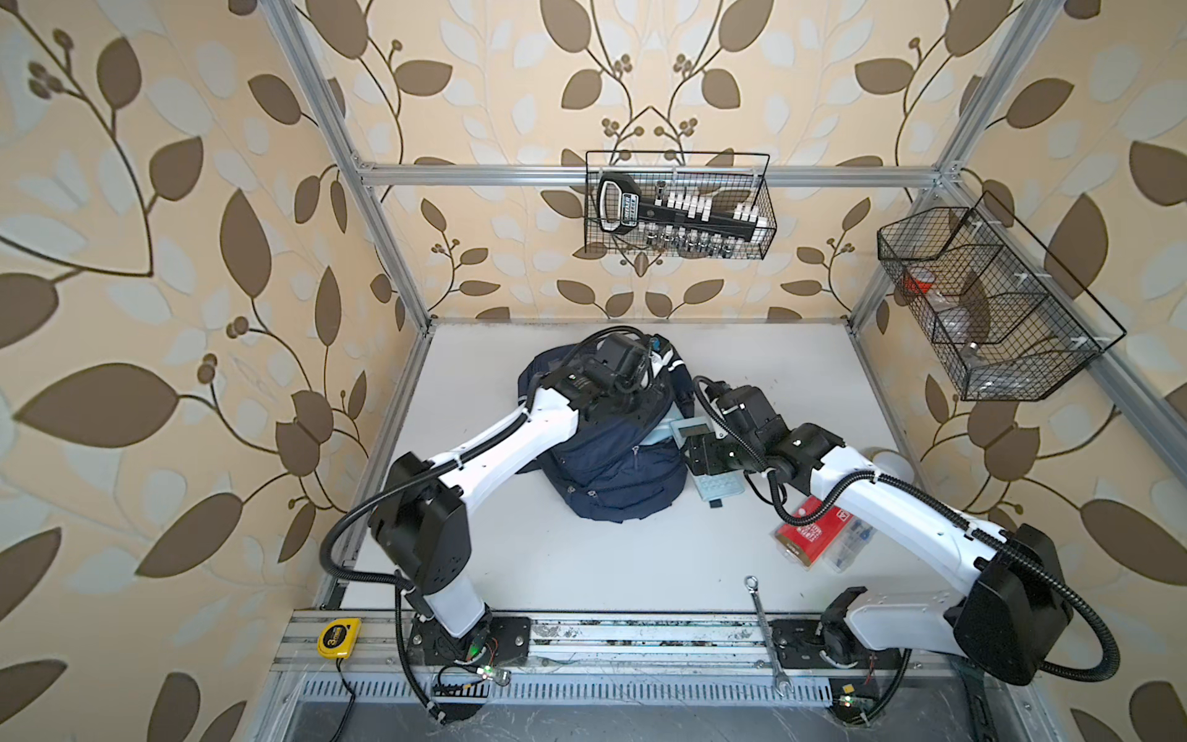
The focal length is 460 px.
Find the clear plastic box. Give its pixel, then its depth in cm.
(847, 546), 84.4 cm
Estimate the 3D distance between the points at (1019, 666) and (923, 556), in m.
0.108
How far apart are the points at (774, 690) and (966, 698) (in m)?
0.293
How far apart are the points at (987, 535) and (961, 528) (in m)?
0.019
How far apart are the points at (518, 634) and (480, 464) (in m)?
0.439
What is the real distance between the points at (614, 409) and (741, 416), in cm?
18.0
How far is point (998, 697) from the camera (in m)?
0.712
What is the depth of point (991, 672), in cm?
44.3
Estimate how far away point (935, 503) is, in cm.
46.6
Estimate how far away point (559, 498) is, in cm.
88.2
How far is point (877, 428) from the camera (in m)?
1.041
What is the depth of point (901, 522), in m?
0.474
